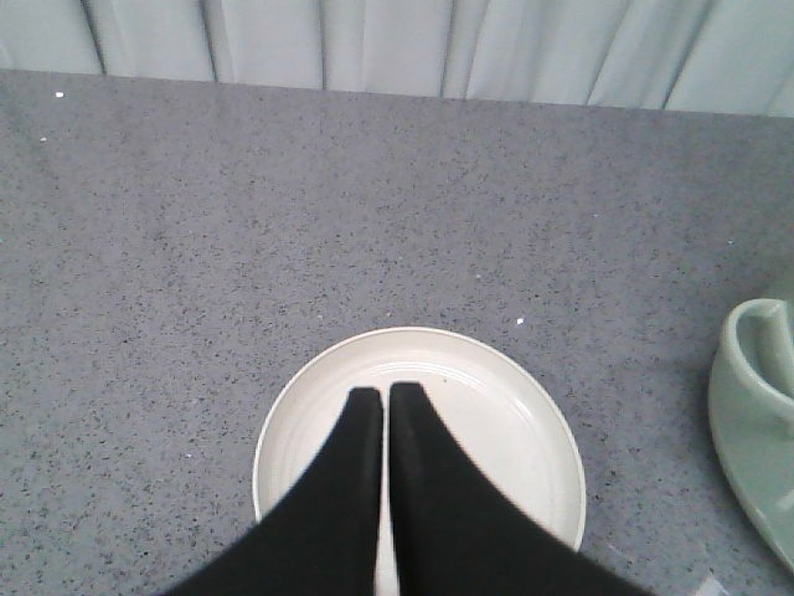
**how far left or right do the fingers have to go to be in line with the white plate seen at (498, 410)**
8.0 cm to the right

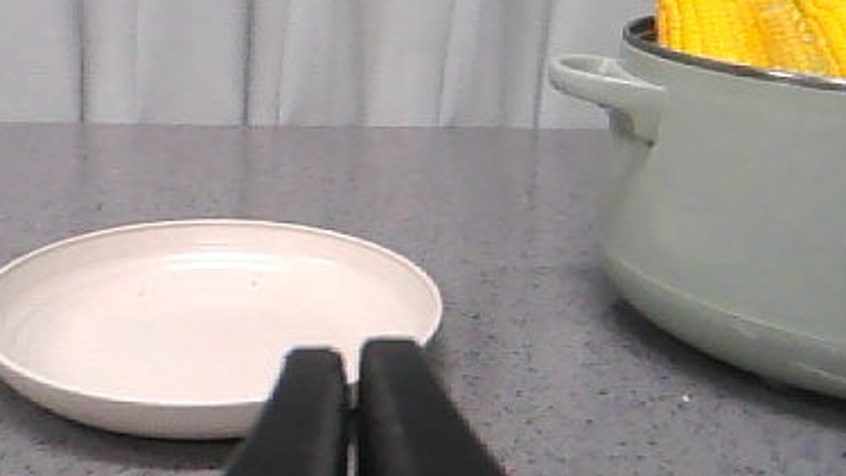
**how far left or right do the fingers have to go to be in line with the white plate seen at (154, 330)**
7.9 cm to the left

